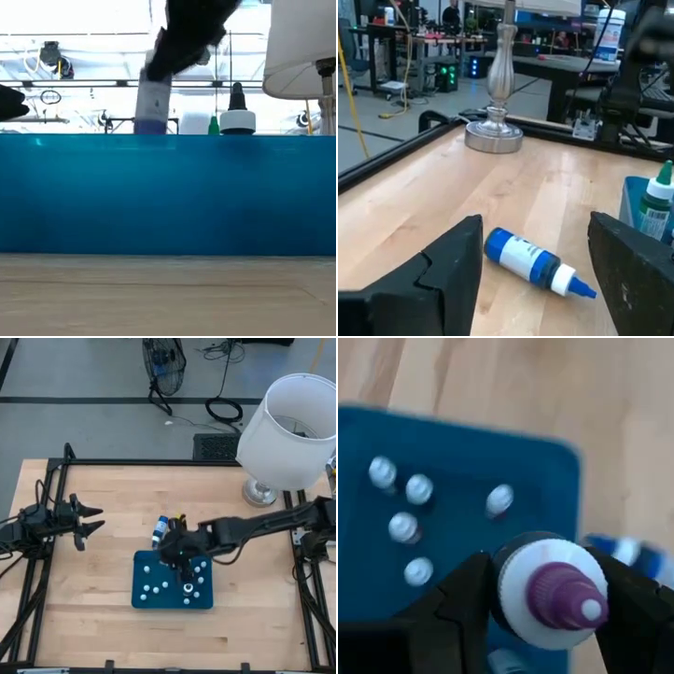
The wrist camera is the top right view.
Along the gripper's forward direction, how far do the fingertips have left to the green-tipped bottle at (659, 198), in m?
0.200 m
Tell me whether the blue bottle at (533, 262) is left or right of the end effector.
right
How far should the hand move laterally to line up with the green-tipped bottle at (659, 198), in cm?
15.3 cm right
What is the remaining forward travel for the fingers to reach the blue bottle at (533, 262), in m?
0.150 m
